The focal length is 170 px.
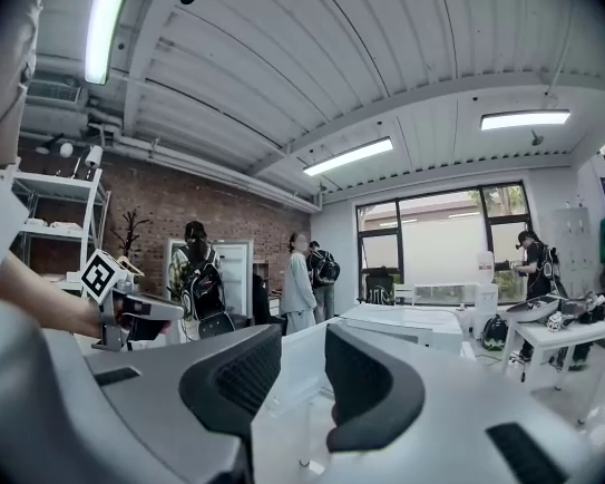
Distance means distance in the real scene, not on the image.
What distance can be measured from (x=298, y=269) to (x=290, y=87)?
1820 millimetres

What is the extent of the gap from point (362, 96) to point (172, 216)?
107.93 inches

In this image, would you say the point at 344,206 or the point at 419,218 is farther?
the point at 344,206

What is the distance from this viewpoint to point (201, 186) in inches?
91.26

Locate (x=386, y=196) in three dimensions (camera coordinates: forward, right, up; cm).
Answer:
(333.3, 179.5, 97.7)

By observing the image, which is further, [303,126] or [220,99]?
[303,126]

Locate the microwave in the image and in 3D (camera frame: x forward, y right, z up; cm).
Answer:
(400, 323), at (50.4, 34.3, -28.8)

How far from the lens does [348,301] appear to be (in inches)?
141.15

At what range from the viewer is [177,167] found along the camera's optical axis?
1.863m

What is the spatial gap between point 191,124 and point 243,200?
149.4cm

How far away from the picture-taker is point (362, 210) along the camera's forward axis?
382.2cm

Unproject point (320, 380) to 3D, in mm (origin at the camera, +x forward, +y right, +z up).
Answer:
(542, 68, -541)

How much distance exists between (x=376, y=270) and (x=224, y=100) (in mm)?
3456

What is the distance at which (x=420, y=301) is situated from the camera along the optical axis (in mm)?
2830

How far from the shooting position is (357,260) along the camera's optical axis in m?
3.652

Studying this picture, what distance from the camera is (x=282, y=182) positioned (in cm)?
340.5

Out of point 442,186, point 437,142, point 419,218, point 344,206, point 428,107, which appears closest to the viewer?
point 428,107

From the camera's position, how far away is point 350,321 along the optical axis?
606mm
